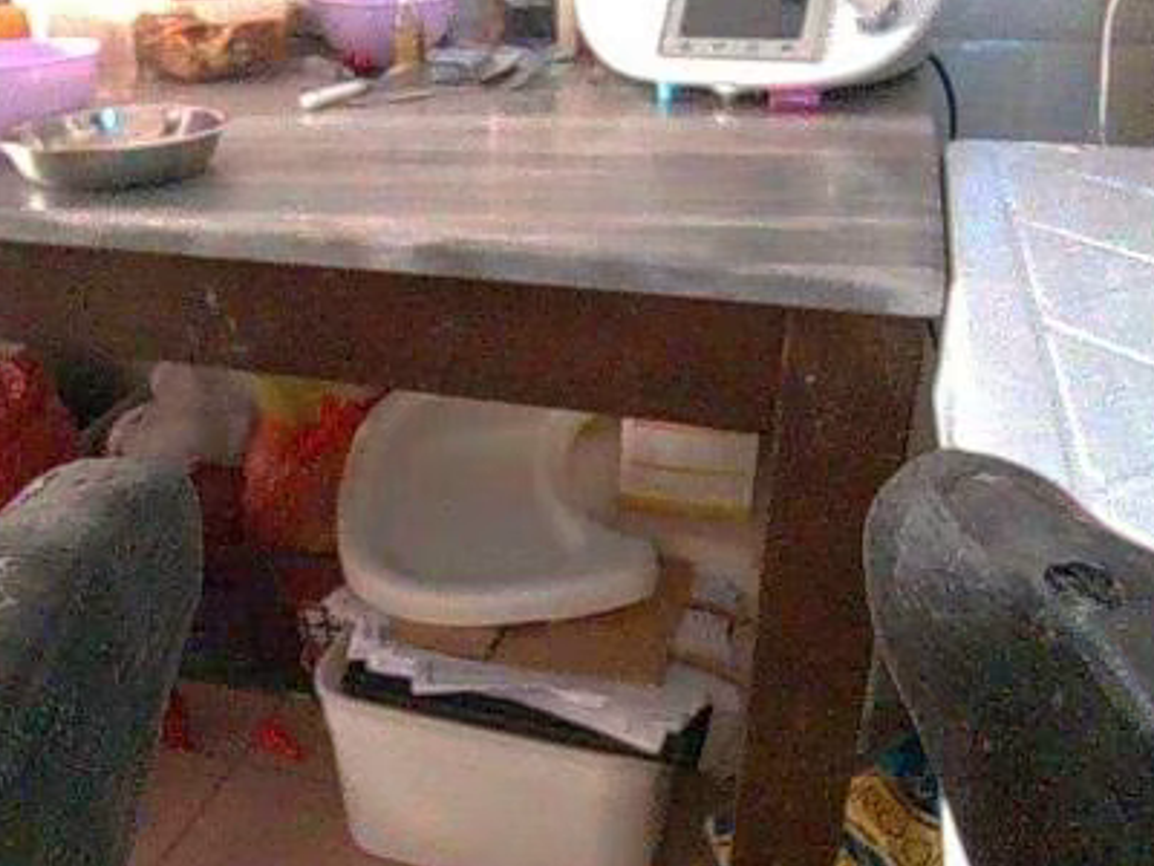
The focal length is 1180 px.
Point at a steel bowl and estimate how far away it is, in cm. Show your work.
Position in the image: (85, 163)
Endpoints: (11, 157), (218, 138)
Size in the image = √((218 - 11)² + (157 - 138)²) = 208 px
True size ≈ 11.4 cm
Depth = focal length × true size / size in the image = 1180 × 11.4 / 208 = 64.7 cm
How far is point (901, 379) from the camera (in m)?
0.508
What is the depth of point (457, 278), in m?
0.555
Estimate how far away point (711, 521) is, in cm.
104.7
